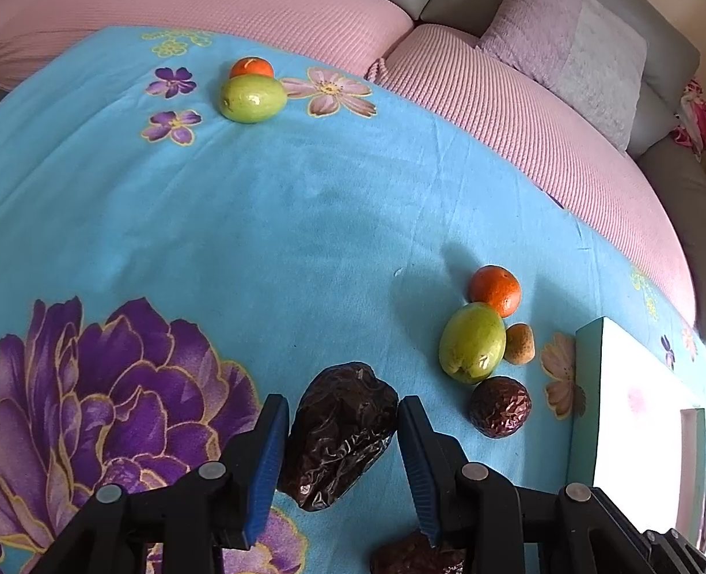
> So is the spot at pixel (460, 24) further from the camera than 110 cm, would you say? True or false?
False
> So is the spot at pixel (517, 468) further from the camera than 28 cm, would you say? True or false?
False
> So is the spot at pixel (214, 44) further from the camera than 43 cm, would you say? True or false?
False
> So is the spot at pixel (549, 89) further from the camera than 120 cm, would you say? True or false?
False
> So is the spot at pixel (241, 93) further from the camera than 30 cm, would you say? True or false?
False
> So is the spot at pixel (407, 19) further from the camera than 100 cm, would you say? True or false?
False
